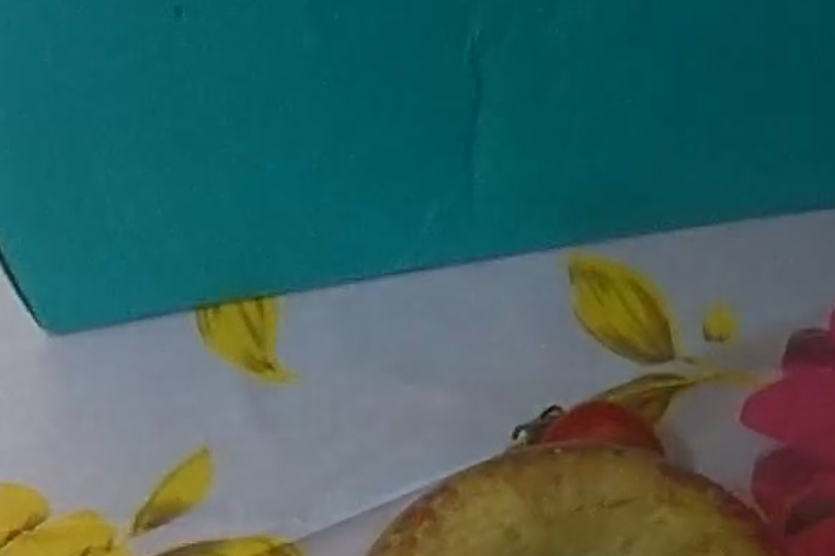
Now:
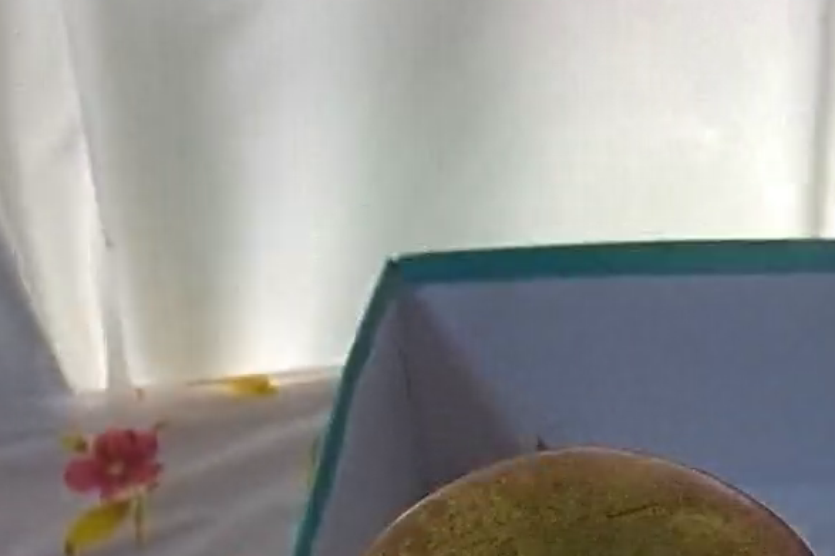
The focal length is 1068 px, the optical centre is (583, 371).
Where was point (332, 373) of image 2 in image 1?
out of view
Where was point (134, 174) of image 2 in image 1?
out of view
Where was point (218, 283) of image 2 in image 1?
out of view
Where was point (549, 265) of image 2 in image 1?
out of view
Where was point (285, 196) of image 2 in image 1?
out of view
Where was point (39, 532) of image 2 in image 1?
out of view
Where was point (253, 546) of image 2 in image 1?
out of view
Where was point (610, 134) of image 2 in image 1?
out of view
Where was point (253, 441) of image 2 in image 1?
out of view
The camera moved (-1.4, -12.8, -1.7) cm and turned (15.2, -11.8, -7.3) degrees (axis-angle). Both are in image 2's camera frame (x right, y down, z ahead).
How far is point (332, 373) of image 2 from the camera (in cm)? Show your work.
In image 1: out of view, so can't triangulate
Depth by eye ≈ 47.4 cm
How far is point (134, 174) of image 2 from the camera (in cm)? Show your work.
In image 1: out of view, so can't triangulate
Depth by eye ≈ 39.1 cm
